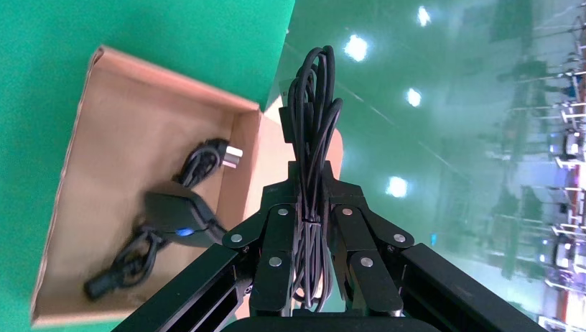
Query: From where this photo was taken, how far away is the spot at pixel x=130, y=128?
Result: 31.1 centimeters
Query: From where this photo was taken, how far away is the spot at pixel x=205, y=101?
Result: 34.8 centimeters
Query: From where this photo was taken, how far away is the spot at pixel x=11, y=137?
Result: 25.6 centimeters
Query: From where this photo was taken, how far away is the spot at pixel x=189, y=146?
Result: 35.2 centimeters
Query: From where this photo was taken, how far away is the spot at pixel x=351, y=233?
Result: 10.1 centimeters
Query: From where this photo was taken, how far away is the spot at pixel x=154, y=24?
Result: 32.8 centimeters
